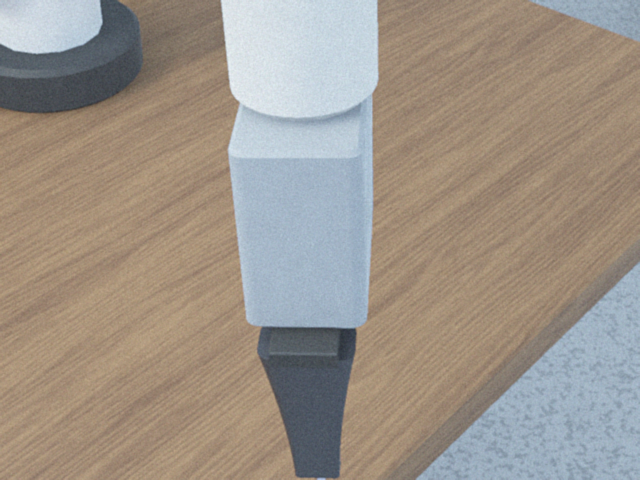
- Find the distance between pixel <315, 419> and the camera. [inches]
- That's 13.1 in.
- Estimate the camera's range to pixel <133, 72>. [inches]
- 30.9 in or so.
- How much distance lies between pixel <139, 0> and pixel <133, 72>, point to point, in inches?
- I get 5.3 in.
- Is the distance from the camera to pixel <3, 23> smaller than the distance from the camera to pixel <271, 155>?
- No.
- I'm wondering how far pixel <315, 419> is from pixel <158, 250>. [inches]
- The distance is about 12.9 in.
- What's the distance between pixel <3, 23> and pixel <63, 88>, in inches?
- It comes to 2.5 in.
